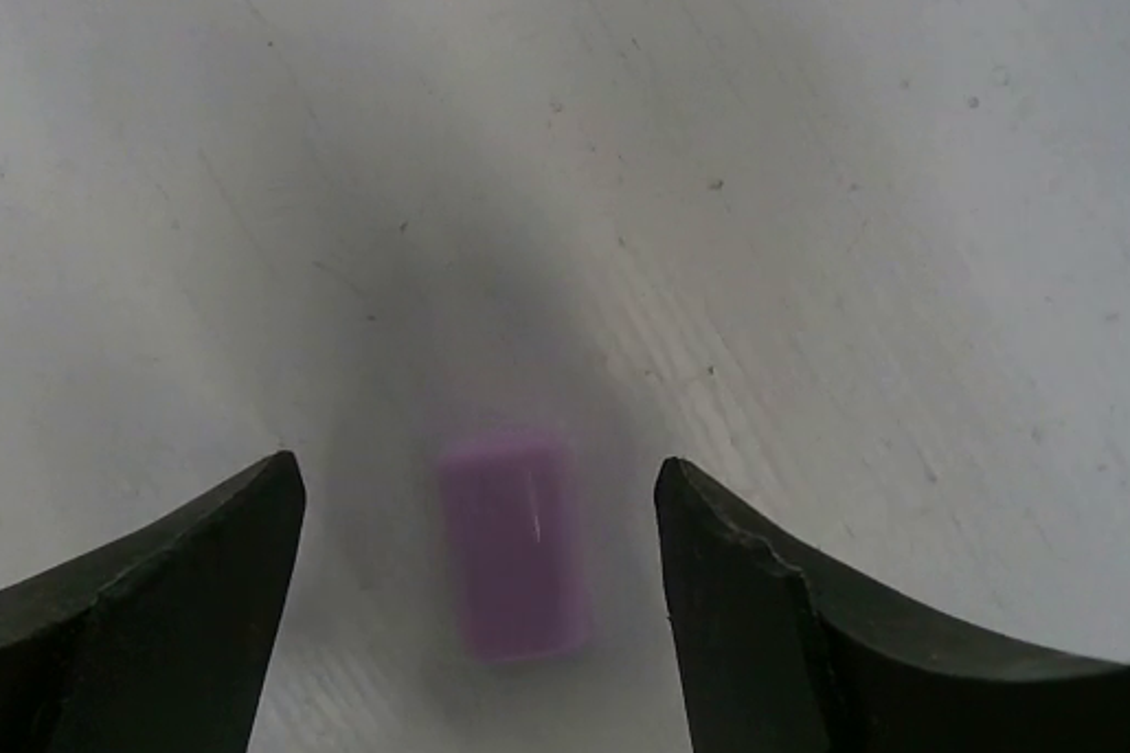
The purple marker at (505, 481): how wide (cm)? Roughly is fine.
2 centimeters.

What is the true length of the purple marker at (505, 481), not its size in pixels?
A: 2 centimeters B: 4 centimeters
B

Where along the depth axis is the purple marker at (505, 481), counting from the camera?
A: 16 centimeters B: 25 centimeters C: 41 centimeters
A

